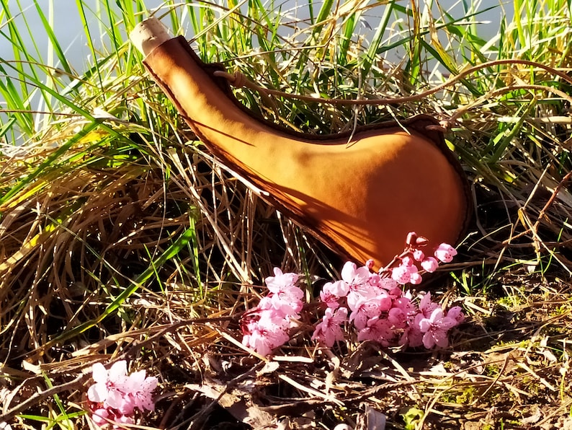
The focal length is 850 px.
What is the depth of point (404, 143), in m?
0.53
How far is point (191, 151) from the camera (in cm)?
59.9
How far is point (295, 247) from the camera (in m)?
0.57
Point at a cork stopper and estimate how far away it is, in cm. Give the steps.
Position in the image: (149, 35)
Edge pixels: (133, 44), (165, 27)
Span in pixels = sqrt((165 - 133)**2 + (44 - 27)**2) = 36 px
Real span ~ 2.3 cm
Distance from the camera = focal length * real span / span in pixels = 850 * 2.3 / 36 = 54.3 cm
